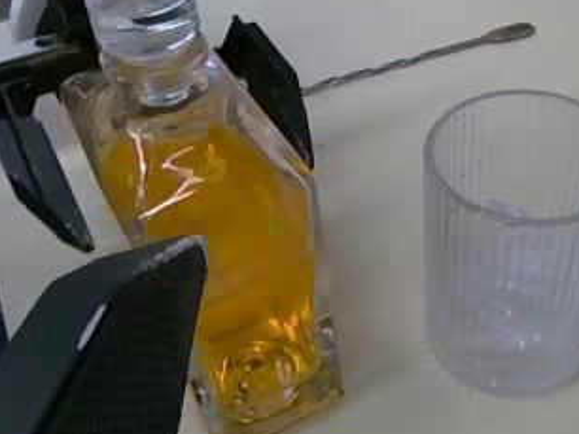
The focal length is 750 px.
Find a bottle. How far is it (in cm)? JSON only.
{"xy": [186, 152], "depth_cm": 20.4}
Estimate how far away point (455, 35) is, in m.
0.464
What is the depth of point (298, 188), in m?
0.217
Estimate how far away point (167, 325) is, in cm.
8.6
